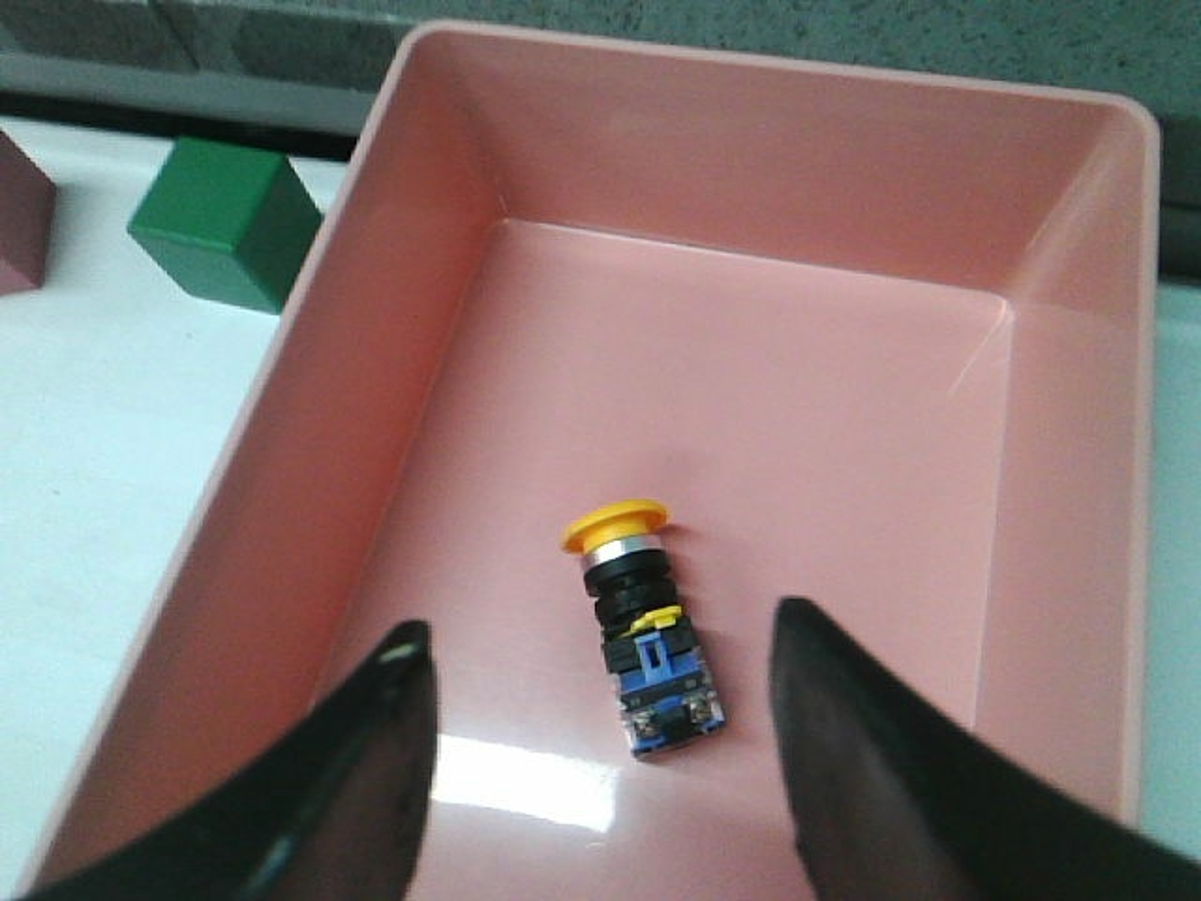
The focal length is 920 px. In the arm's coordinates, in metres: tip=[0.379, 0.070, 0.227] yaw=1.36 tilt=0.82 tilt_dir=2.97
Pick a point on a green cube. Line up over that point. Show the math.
Green cube: at (228, 216)
Spot straight below the gripper: (646, 811)
Error right in the image ≈ -0.152 m
Error up in the image ≈ 0.213 m
Image right, in the arm's axes = (cos(yaw), sin(yaw)) = (cos(1.36), sin(1.36)) = (0.209, 0.978)
Image up, in the arm's axes = (-sin(yaw), cos(yaw)) = (-0.978, 0.209)
Move = error right × image right + error up × image up = -0.152 × (0.209, 0.978) + 0.213 × (-0.978, 0.209) = (-0.240, -0.104) m
Target = tip + move = (0.379, 0.070) + (-0.240, -0.104) = (0.139, -0.034) m
Distance to move = √((-0.240)² + (-0.104)²) = 0.262 m
Lined up before the move (within 0.02 m)? 0.262 ≥ 0.02, so no
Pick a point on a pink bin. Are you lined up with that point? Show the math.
Pink bin: at (815, 305)
Spot straight below the gripper: (646, 811)
Error right in the image ≈ 0.075 m
Error up in the image ≈ 0.186 m
Image right, in the arm's axes = (cos(yaw), sin(yaw)) = (cos(1.36), sin(1.36)) = (0.209, 0.978)
Image up, in the arm's axes = (-sin(yaw), cos(yaw)) = (-0.978, 0.209)
Move = error right × image right + error up × image up = 0.075 × (0.209, 0.978) + 0.186 × (-0.978, 0.209) = (-0.166, 0.112) m
Target = tip + move = (0.379, 0.070) + (-0.166, 0.112) = (0.213, 0.182) m
Distance to move = √((-0.166)² + 0.112²) = 0.200 m
Lined up (within 0.02 m)? 0.200 ≥ 0.02, so no
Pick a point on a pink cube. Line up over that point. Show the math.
Pink cube: at (27, 207)
Spot straight below the gripper: (646, 811)
Error right in the image ≈ -0.264 m
Error up in the image ≈ 0.252 m
Image right, in the arm's axes = (cos(yaw), sin(yaw)) = (cos(1.36), sin(1.36)) = (0.209, 0.978)
Image up, in the arm's axes = (-sin(yaw), cos(yaw)) = (-0.978, 0.209)
Move = error right × image right + error up × image up = -0.264 × (0.209, 0.978) + 0.252 × (-0.978, 0.209) = (-0.302, -0.206) m
Target = tip + move = (0.379, 0.070) + (-0.302, -0.206) = (0.077, -0.136) m
Distance to move = √((-0.302)² + (-0.206)²) = 0.366 m
Lined up before the move (within 0.02 m)? 0.366 ≥ 0.02, so no
